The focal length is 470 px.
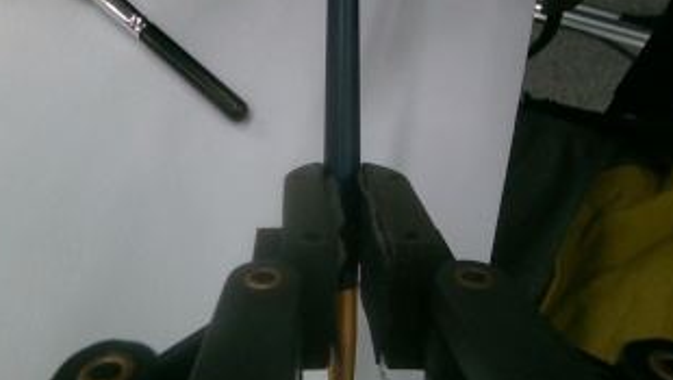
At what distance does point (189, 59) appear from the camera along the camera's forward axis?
0.768 feet

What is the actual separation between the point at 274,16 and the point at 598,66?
115.8cm

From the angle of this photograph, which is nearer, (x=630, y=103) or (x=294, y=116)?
(x=294, y=116)

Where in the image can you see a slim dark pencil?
(339, 44)

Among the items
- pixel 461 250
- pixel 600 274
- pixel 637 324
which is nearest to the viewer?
pixel 461 250

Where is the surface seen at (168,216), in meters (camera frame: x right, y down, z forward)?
(-0.077, 0.012, 0.210)

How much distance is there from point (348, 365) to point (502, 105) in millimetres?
206

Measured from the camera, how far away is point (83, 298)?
0.191 metres

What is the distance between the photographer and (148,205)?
8.31 inches

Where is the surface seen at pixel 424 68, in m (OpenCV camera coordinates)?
(0.048, -0.068, 0.265)

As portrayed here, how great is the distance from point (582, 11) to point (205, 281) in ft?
4.355

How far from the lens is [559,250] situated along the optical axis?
1.014 ft

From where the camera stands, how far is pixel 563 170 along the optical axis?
1.087 ft

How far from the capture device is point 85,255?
0.649 ft

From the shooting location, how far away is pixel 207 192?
21.8 cm

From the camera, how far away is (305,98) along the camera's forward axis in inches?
9.67

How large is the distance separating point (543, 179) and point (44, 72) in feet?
1.024

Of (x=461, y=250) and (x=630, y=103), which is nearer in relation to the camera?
(x=461, y=250)
